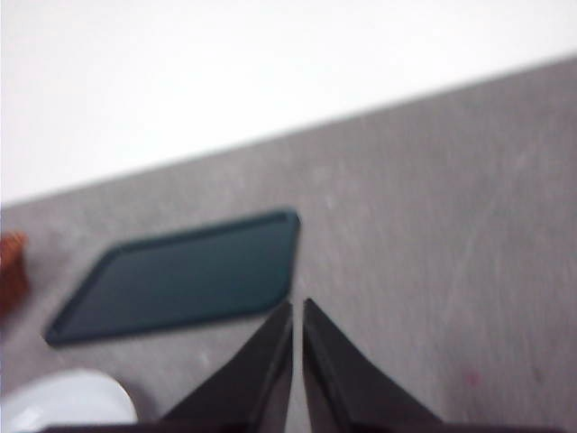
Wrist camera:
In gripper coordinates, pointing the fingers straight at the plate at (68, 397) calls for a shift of 18.7cm left and 18.8cm down.
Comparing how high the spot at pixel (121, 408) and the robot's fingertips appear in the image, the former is lower.
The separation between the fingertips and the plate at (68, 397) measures 30.7cm.
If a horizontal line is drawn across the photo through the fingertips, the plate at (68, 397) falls below it.
